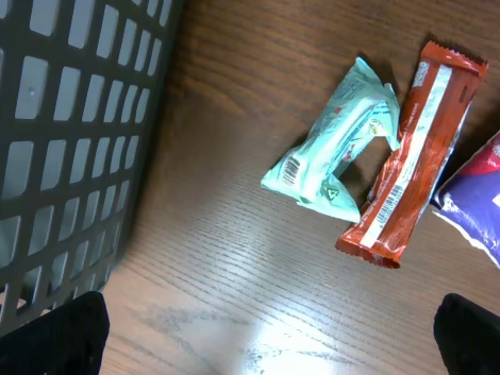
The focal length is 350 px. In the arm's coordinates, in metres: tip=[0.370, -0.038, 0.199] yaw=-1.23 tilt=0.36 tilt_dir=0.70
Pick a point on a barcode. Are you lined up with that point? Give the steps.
Barcode: at (293, 164)
Where the gripper would land: (298, 206)
Offset right in the picture: about -0.004 m
Offset up in the picture: about 0.034 m
Picture right, in the arm's axes = (cos(yaw), sin(yaw)) = (cos(-1.23), sin(-1.23)) = (0.334, -0.942)
Picture up, in the arm's axes = (-sin(yaw), cos(yaw)) = (0.942, 0.334)
Move = offset right * picture right + offset up * picture up = -0.004 * (0.334, -0.942) + 0.034 * (0.942, 0.334) = (0.031, 0.015) m
Goal = tip + move = (0.370, -0.038) + (0.031, 0.015) = (0.401, -0.023) m
Distance to move = sqrt(0.031^2 + 0.015^2) = 0.034 m
Lined up (within 0.02 m)? 0.034 >= 0.02, so no
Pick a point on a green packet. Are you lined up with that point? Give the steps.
Green packet: at (359, 117)
Where the gripper would land: (298, 206)
Offset right in the picture: about 0.042 m
Offset up in the picture: about 0.068 m
Picture right, in the arm's axes = (cos(yaw), sin(yaw)) = (cos(-1.23), sin(-1.23)) = (0.334, -0.942)
Picture up, in the arm's axes = (-sin(yaw), cos(yaw)) = (0.942, 0.334)
Move = offset right * picture right + offset up * picture up = 0.042 * (0.334, -0.942) + 0.068 * (0.942, 0.334) = (0.078, -0.017) m
Goal = tip + move = (0.370, -0.038) + (0.078, -0.017) = (0.448, -0.055) m
Distance to move = sqrt(0.078^2 + (-0.017)^2) = 0.080 m
Lined up (within 0.02 m)? 0.080 >= 0.02, so no
